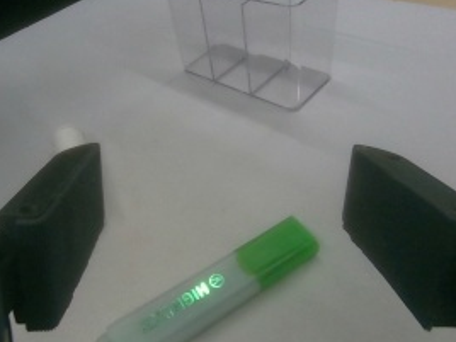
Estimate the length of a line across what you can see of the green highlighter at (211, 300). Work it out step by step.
Real size ~ 2.4 cm
Edges: (196, 274), (222, 318)
Size in pixels = sqrt((222 - 196)**2 + (318 - 274)**2) = 51 px
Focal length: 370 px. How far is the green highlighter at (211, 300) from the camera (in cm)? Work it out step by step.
Depth = focal length * real size / size in pixels = 370 * 2.4 / 51 = 17.4 cm
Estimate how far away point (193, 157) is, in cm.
27.3
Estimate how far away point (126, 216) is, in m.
0.24
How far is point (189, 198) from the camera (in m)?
0.25
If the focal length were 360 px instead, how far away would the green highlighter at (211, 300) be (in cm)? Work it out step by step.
Depth = focal length * real size / size in pixels = 360 * 2.4 / 51 = 16.9 cm
